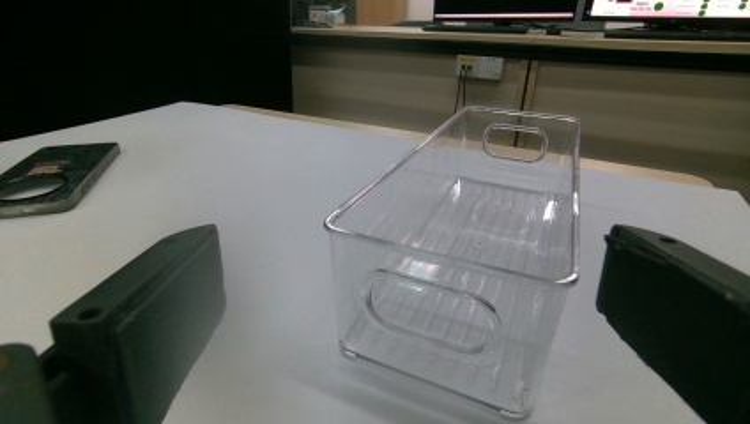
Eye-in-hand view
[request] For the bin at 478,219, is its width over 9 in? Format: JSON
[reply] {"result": false}
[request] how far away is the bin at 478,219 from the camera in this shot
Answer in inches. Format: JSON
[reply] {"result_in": 12.3}
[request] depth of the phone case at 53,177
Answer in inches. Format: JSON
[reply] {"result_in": 14.2}
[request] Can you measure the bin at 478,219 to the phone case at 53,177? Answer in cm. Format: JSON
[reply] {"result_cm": 39.2}
